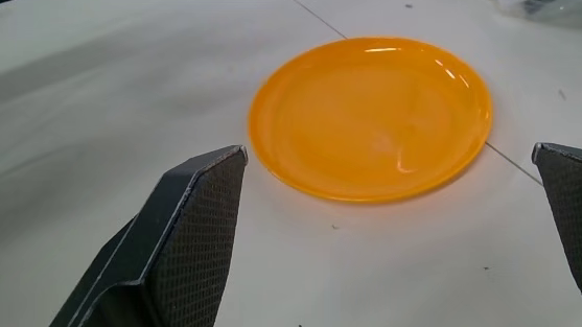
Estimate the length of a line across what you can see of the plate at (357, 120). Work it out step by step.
Real span ≈ 19.9 cm
Edges: (249, 120), (491, 120)
Apparent span = 491 - 249 = 242 px
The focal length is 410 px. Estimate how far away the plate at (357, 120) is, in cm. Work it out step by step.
Depth = focal length × real span / apparent span = 410 × 19.9 / 242 = 33.7 cm
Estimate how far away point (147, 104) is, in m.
0.401
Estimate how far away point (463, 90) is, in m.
0.360
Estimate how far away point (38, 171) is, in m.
0.349
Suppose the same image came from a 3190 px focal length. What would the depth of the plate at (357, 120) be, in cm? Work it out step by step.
Depth = focal length × real span / apparent span = 3190 × 19.9 / 242 = 262.3 cm
